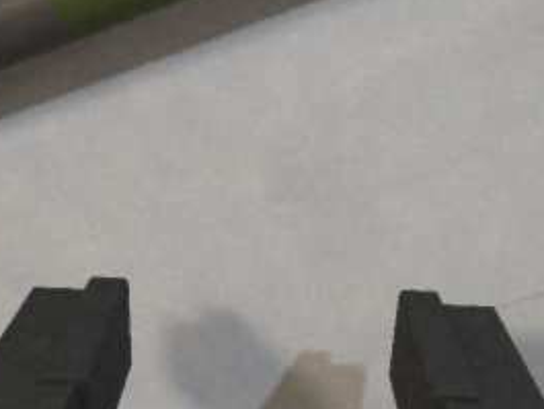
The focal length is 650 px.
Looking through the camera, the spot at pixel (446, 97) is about 117 mm away.
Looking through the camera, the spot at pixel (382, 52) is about 113 mm away.
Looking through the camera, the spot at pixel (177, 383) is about 146 mm away.
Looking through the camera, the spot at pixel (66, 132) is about 120 mm away.
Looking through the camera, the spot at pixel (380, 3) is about 110 mm away.
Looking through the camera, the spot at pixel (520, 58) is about 114 mm away.
